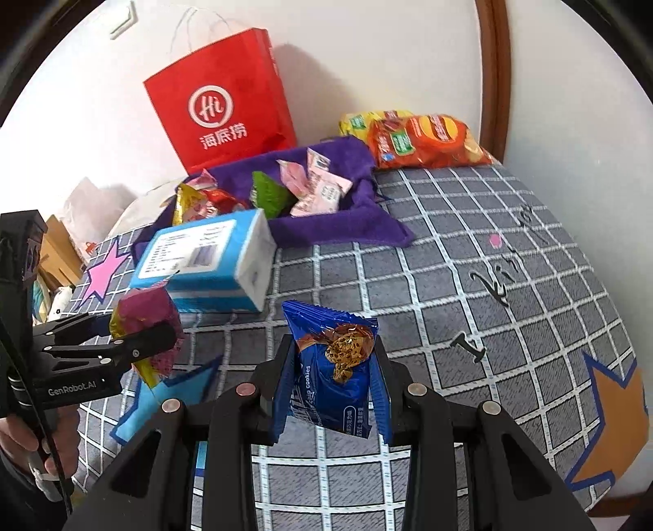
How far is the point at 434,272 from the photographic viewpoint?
222 mm

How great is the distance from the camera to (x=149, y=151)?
0.462m

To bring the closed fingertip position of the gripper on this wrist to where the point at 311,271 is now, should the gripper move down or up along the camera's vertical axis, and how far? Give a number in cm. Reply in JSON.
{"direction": "up", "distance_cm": 4.4}

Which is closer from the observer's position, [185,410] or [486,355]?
[185,410]

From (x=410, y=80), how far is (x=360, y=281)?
19.10 inches

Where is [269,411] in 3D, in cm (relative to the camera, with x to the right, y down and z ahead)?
(-2.0, 4.2, 7.0)

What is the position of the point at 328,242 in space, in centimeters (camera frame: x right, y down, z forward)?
(-0.3, -3.9, 27.0)

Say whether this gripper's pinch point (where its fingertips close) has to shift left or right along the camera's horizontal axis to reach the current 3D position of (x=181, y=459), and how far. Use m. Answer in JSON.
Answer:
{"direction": "left", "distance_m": 0.044}

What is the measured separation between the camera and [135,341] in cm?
12.1

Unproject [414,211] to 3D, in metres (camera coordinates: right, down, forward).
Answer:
(0.098, -0.080, 0.281)

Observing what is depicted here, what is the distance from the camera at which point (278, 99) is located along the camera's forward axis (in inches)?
14.02

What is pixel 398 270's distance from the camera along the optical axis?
0.233 meters

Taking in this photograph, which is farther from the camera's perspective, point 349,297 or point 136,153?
point 136,153

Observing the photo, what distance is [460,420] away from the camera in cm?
6.5

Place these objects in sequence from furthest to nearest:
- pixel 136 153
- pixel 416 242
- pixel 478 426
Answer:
pixel 136 153 → pixel 416 242 → pixel 478 426

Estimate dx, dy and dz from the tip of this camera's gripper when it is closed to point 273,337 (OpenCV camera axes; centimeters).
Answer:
(-5.1, 1.5, 8.0)

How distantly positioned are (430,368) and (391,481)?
0.292ft

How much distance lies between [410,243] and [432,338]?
4.17 inches

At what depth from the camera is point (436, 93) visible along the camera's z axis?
1.375 ft

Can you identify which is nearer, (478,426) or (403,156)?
(478,426)

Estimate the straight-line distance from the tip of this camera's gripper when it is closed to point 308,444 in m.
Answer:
0.083

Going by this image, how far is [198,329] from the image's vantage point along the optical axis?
22.6 cm

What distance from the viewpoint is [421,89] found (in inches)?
16.36

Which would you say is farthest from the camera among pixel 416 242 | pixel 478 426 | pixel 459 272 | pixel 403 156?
pixel 403 156

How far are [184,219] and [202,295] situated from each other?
159 millimetres

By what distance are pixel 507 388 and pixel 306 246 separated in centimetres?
23.8

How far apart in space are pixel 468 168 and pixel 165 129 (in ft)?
1.800
